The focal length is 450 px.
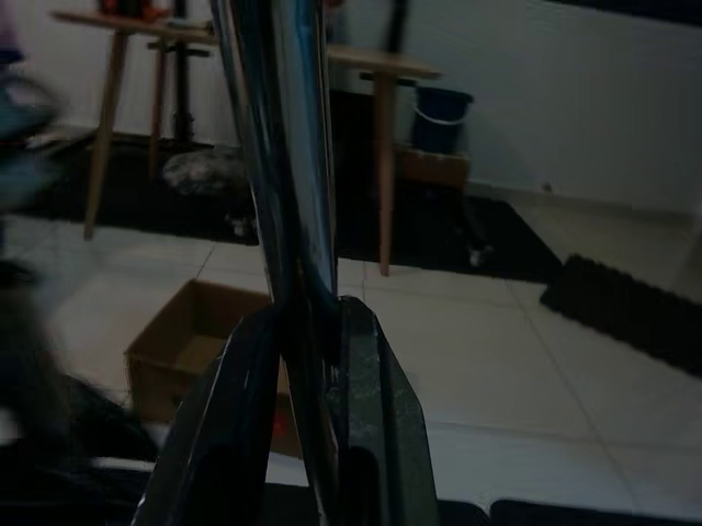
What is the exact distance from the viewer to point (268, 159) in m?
0.084

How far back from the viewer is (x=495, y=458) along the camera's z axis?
90.8cm

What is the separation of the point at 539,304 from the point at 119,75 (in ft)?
4.823

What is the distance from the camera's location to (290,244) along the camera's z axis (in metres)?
0.089

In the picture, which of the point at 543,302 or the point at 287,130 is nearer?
the point at 287,130

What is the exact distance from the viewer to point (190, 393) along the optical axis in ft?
0.253

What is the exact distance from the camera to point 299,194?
0.085 m

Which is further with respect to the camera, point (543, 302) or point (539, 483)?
point (543, 302)

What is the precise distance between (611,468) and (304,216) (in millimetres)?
1108

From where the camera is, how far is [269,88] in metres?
0.078

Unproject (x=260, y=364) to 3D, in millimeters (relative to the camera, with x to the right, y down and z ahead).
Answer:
(-17, 19, 81)

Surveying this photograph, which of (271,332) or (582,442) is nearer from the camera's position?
(271,332)

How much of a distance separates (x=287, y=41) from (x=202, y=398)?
61 millimetres

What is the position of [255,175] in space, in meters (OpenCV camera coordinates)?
(-0.019, -0.017, 0.087)

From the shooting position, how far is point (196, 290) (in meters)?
1.008

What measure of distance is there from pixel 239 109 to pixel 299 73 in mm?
14

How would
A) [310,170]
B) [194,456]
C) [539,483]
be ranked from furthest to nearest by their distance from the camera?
[539,483] → [310,170] → [194,456]

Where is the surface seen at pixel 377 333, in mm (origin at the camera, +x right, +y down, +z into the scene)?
(5, 15, 88)

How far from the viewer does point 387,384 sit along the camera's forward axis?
0.246 feet

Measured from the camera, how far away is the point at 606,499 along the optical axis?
34.22 inches

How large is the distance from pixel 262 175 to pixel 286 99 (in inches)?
0.61

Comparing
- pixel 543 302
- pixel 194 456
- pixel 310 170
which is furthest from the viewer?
pixel 543 302
